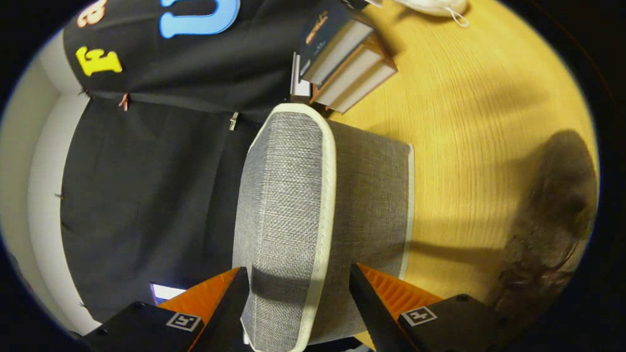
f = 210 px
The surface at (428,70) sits 22 cm from the camera.
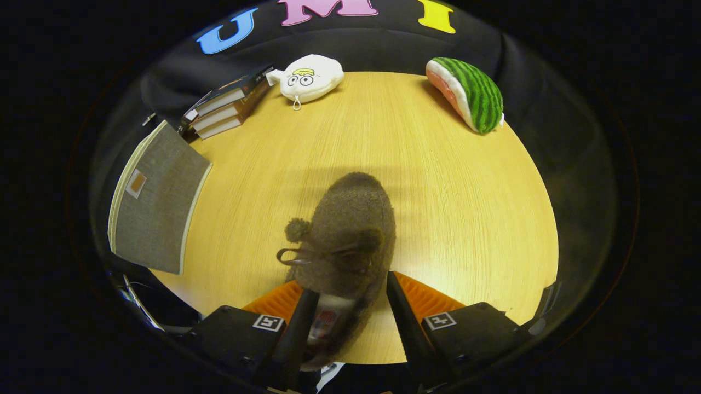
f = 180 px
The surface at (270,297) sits 9 cm from the camera.
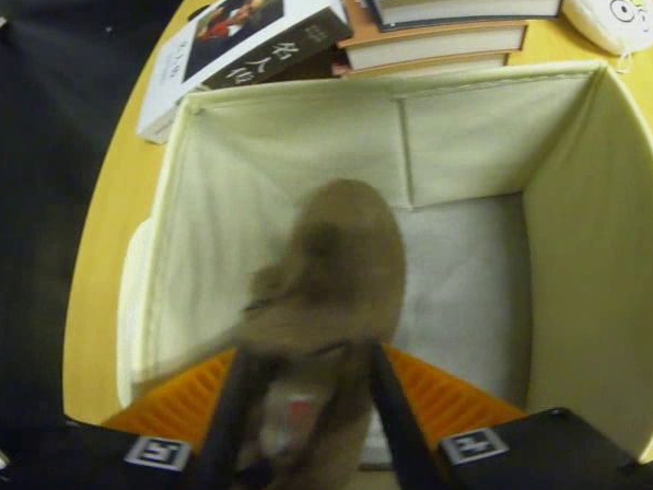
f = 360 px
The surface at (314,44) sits 25 cm from the camera.
